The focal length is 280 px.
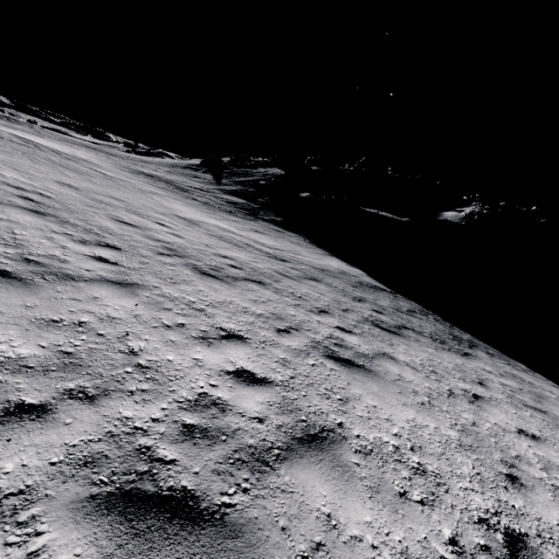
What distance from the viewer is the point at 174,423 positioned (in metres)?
2.69

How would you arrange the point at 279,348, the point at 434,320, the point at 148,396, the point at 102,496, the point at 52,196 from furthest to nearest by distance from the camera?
the point at 434,320, the point at 52,196, the point at 279,348, the point at 148,396, the point at 102,496

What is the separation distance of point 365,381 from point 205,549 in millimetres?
3833

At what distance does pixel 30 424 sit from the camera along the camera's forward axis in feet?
7.14

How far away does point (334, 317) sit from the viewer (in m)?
8.22

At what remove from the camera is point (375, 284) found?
52.5 feet

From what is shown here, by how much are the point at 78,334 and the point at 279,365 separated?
2.74 metres

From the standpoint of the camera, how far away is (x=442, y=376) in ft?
22.6

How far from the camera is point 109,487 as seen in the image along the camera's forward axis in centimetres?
198

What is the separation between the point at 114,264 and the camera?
19.0 feet

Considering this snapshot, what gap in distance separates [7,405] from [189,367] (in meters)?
1.69

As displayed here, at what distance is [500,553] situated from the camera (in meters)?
2.72

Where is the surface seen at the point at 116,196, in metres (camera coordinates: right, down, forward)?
(-7.45, -3.78, 12.79)

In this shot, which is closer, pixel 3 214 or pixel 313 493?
pixel 313 493

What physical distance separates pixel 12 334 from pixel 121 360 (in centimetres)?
109

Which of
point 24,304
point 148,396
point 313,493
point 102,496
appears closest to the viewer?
point 102,496

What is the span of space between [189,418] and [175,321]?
2006mm

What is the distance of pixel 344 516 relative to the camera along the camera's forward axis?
246 cm

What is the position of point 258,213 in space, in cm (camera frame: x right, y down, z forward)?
(-194, -598, 2534)

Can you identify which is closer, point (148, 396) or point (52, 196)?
point (148, 396)

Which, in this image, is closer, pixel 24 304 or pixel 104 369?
pixel 104 369

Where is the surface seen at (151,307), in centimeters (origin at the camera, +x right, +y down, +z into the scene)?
(-214, 46, 467)

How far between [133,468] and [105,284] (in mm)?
3510
